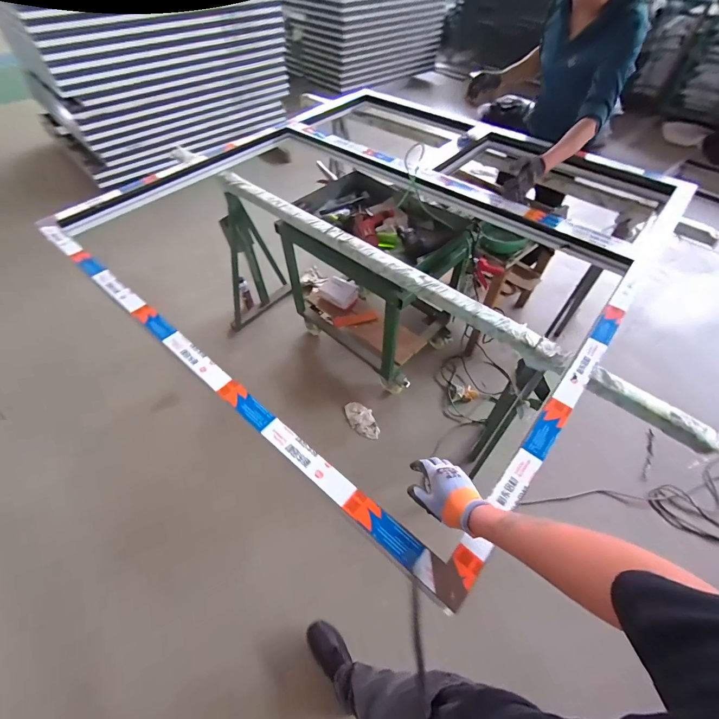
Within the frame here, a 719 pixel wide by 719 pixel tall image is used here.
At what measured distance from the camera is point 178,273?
1942mm

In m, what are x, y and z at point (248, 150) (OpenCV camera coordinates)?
(-0.559, -1.048, 1.768)

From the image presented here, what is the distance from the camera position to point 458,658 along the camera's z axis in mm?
906

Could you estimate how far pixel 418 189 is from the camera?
140.8 cm

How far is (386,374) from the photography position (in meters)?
1.643

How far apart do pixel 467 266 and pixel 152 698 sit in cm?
169.7

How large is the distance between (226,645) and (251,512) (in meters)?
0.326

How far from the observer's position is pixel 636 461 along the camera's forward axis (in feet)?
5.278

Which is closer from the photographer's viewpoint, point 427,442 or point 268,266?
point 427,442

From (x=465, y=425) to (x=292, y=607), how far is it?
41.27 inches

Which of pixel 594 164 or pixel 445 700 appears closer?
pixel 445 700

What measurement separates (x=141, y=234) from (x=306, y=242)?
0.899 m

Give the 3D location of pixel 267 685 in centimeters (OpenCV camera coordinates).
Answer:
(-24.8, 88.1, 95.2)

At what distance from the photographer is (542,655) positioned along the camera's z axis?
0.907m

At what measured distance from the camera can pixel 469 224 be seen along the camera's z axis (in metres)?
1.436

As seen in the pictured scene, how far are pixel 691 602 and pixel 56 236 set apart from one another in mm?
1661

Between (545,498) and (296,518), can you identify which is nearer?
(296,518)

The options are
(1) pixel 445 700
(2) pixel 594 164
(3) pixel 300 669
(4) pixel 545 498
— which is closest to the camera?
(1) pixel 445 700

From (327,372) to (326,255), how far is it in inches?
30.46

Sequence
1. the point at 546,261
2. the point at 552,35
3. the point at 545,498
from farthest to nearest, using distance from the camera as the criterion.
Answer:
the point at 546,261 → the point at 545,498 → the point at 552,35

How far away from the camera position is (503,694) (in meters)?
0.493

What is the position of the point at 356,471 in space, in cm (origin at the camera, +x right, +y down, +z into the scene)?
(-1.4, 51.9, 163.6)

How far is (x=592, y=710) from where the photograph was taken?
844 millimetres
